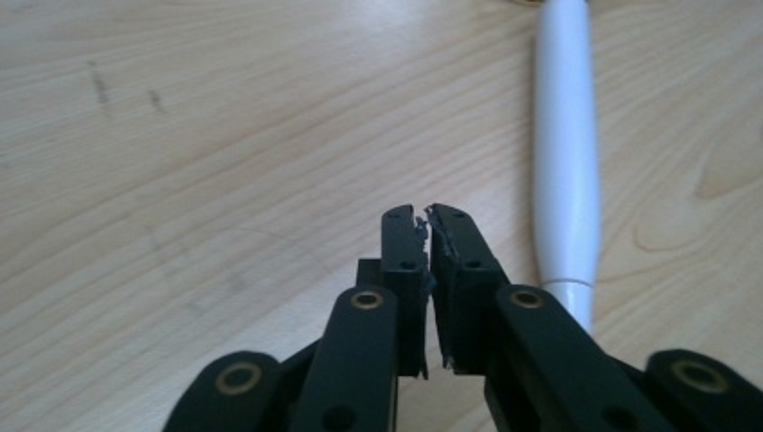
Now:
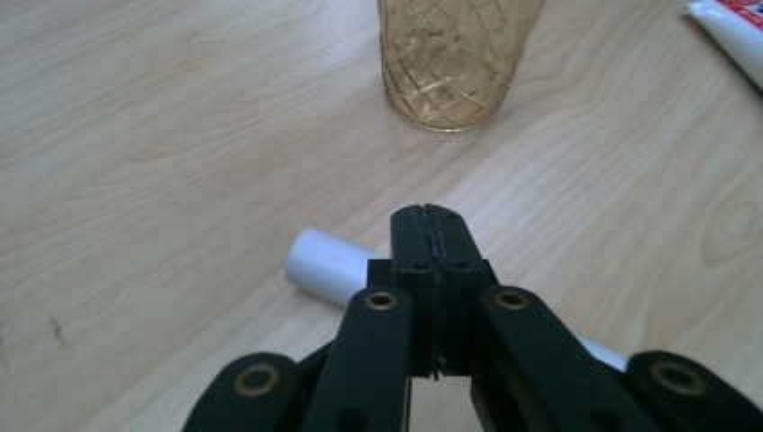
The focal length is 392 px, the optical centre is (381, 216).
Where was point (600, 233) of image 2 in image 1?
[664, 103]
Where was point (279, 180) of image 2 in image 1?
[367, 18]
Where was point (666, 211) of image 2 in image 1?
[731, 96]
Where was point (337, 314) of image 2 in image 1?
[413, 125]
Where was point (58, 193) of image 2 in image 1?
out of view
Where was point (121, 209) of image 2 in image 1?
[217, 18]
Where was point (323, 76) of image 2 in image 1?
out of view
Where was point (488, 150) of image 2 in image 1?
hidden
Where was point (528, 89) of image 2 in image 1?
out of view
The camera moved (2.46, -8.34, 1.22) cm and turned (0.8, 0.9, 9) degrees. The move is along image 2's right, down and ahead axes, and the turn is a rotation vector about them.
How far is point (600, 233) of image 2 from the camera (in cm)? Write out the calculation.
Same point in image 1: (664, 103)
Lens distortion: small
Without the rotation = (664, 103) rotated by (-0.8, -0.9, -9) degrees = (633, 68)
Parallax in y = 68 − 233 = -165 px
Pixels from centre = 68 − 216 = -148 px
Depth = (focal length × move down − pixels from centre × move ahead) ÷ parallax = (392 × (-8.34) − (-148) × 1.22) ÷ (-165) = (-3269.28 − (-180.56)) ÷ (-165) = -3088.72 ÷ (-165) = 18.7 cm
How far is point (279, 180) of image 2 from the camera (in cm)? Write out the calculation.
Same point in image 1: (367, 18)
Lens distortion: small
Without the rotation = (367, 18) rotated by (-0.8, -0.9, -9) degrees = (331, 30)
Parallax in y = 30 − 180 = -150 px
Pixels from centre = 30 − 216 = -186 px
Depth = (focal length × move down − pixels from centre × move ahead) ÷ parallax = (392 × (-8.34) − (-186) × 1.22) ÷ (-150) = (-3269.28 − (-226.92)) ÷ (-150) = -3042.36 ÷ (-150) = 20.3 cm
